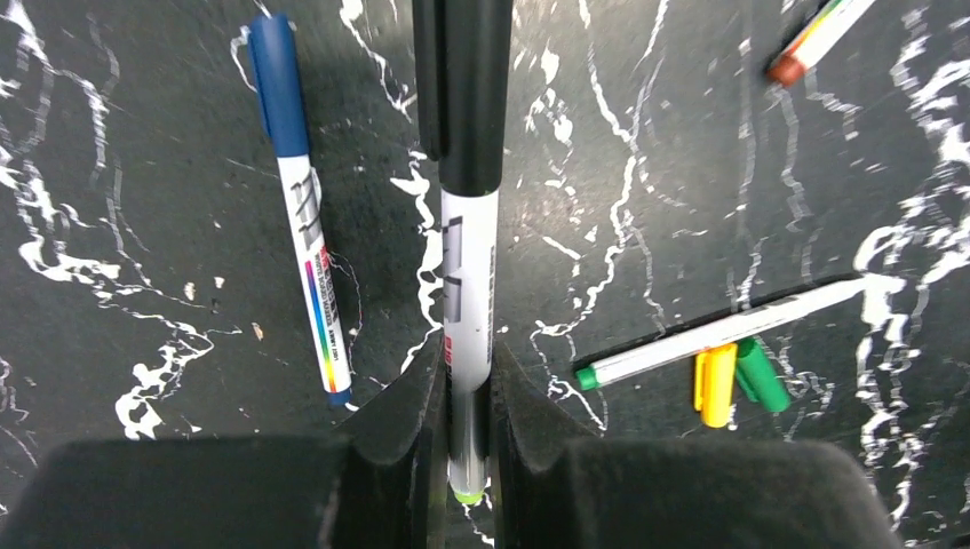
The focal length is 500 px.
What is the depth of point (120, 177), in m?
0.17
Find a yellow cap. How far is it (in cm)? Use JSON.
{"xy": [715, 360], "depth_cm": 21.2}
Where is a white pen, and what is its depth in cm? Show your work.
Location: (793, 308)
Edges: (579, 380), (864, 284)
Size in the image = sqrt((864 - 579)^2 + (380 - 284)^2) = 301 px
Actual size: about 12.9 cm
Depth = focal length * actual size / size in the image = 500 * 12.9 / 301 = 21.4 cm
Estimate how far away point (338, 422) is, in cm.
21.5
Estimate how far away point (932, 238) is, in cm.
20.8
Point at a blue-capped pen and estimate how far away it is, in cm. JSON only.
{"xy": [271, 33], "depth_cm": 14.6}
